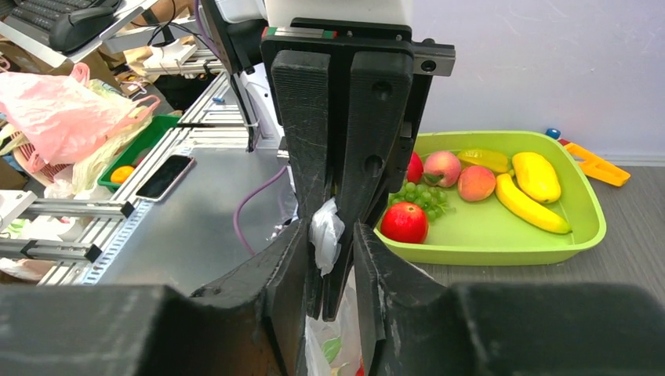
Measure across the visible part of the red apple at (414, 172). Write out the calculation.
Real span ≈ 5.5 cm
Edges: (411, 182), (419, 156)
Span in pixels = √((419 - 411)² + (182 - 156)²) = 27 px
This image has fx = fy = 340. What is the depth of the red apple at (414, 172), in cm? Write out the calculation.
Depth = focal length · real span / span in pixels = 340 · 5.5 / 27 = 69.3 cm
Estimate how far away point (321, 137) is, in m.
0.141
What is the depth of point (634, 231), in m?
0.560
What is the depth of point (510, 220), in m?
0.601
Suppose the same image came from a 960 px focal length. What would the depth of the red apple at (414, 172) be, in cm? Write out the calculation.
Depth = focal length · real span / span in pixels = 960 · 5.5 / 27 = 195.6 cm
